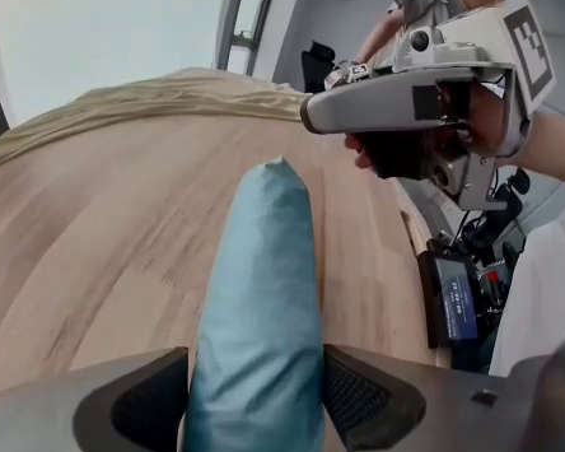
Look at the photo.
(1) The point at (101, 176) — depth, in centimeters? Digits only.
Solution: 15.7
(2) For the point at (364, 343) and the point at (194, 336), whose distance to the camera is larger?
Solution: point at (364, 343)
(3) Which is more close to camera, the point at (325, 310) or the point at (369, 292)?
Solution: point at (325, 310)
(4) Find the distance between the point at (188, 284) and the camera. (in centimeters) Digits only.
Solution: 12.3
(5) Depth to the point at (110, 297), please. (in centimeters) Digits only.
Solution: 9.4
